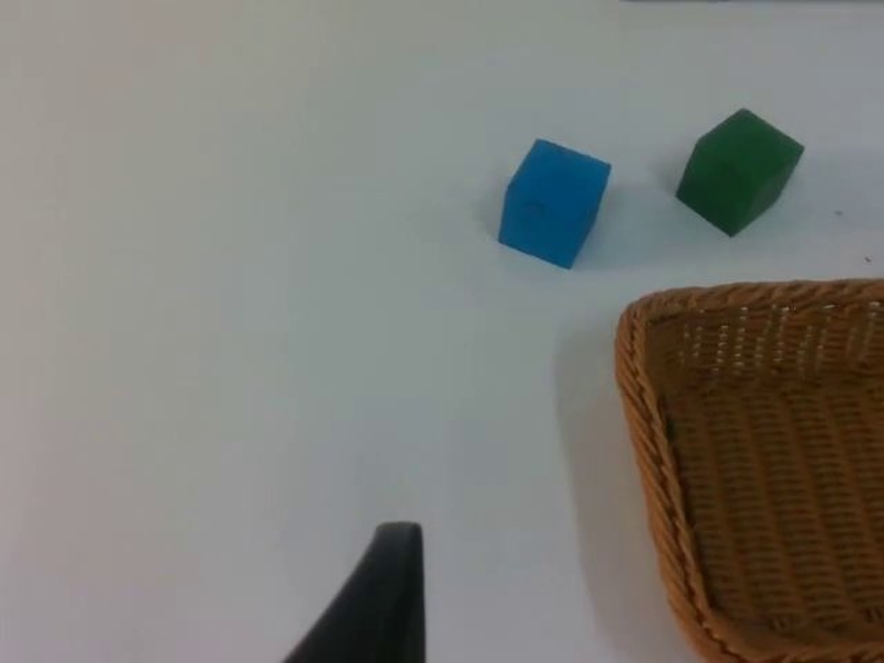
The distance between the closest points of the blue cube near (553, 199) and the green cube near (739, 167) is 59 mm.
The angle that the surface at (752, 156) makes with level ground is 5 degrees.
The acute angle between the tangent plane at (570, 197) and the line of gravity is 87 degrees.
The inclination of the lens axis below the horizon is 55 degrees.
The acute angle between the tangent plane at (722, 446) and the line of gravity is 87 degrees.
